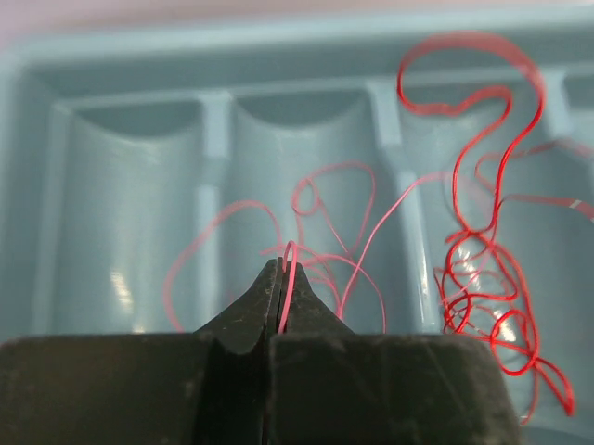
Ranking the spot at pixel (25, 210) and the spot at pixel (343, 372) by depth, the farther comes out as the spot at pixel (25, 210).
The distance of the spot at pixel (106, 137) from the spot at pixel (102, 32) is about 8.2 centimeters.
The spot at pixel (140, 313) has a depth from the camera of 25.5 centimeters.
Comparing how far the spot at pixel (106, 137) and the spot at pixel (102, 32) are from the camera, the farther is the spot at pixel (106, 137).
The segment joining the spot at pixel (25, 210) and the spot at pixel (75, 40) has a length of 11.1 centimeters.
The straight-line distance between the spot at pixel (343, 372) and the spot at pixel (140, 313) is 25.5 centimeters.
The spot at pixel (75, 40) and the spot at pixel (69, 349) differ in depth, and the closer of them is the spot at pixel (69, 349).
